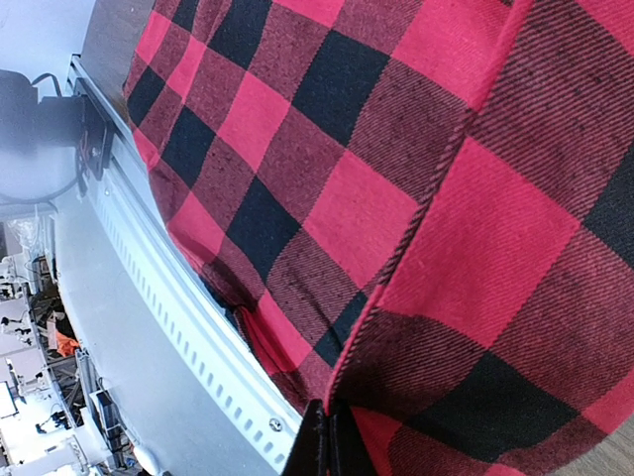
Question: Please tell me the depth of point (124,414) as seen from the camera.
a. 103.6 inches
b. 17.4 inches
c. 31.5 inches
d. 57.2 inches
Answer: b

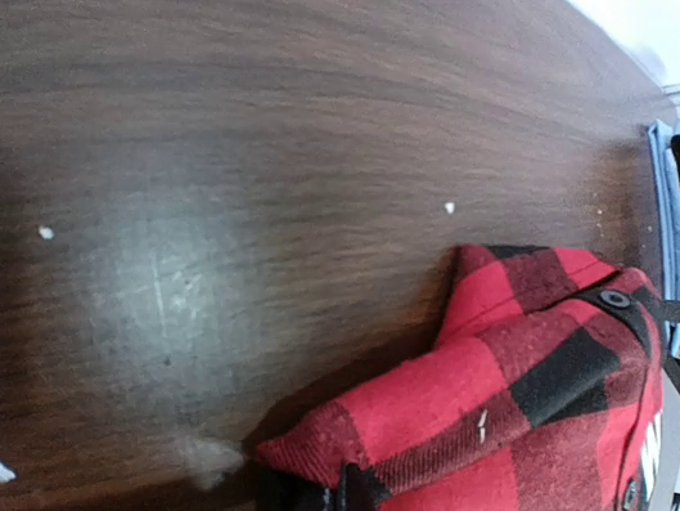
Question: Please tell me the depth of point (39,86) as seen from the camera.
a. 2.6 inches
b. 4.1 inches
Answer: a

